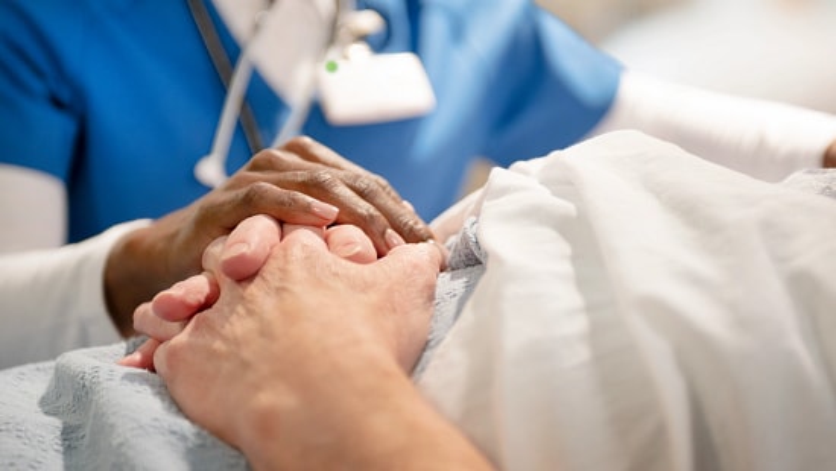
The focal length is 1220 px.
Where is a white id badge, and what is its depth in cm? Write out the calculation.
Pixel: (374, 88)
Edges: (319, 91), (430, 85)
Span in the image = √((430 − 319)² + (91 − 85)²) = 111 px
True span ≈ 8.4 cm
Distance = focal length × true span ÷ span in the image = 1220 × 8.4 ÷ 111 = 92.3 cm
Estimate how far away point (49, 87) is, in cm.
84.2
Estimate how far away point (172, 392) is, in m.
0.538
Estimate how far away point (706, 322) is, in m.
0.479
